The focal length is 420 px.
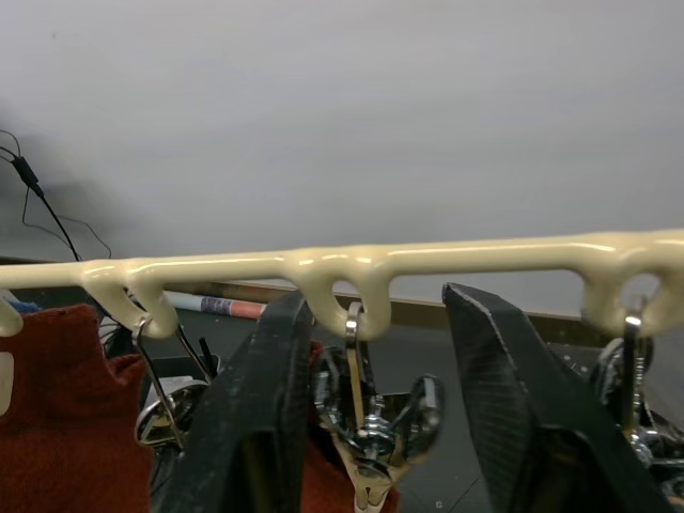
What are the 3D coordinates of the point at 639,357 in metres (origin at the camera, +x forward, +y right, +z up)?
(0.096, 0.068, -0.023)

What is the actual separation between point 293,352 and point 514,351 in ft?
0.12

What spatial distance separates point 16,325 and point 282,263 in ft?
0.28

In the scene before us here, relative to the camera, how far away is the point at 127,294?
118mm

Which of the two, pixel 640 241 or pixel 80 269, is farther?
pixel 80 269

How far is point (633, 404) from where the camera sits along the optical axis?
97 millimetres

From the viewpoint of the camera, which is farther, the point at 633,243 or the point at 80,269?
the point at 80,269

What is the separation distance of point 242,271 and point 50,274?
60mm

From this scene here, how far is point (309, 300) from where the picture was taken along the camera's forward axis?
0.322 ft

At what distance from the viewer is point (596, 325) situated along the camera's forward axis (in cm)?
9.2

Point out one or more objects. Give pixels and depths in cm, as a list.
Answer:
- metal clip (362,421): 10.6 cm

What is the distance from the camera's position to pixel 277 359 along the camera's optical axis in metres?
0.07

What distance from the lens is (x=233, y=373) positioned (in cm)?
6.8

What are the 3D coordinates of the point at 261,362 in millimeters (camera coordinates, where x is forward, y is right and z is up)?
(69, -13, -18)

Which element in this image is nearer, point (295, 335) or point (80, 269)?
point (295, 335)

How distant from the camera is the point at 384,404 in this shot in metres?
0.11

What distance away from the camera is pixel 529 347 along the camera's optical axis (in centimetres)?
7.1
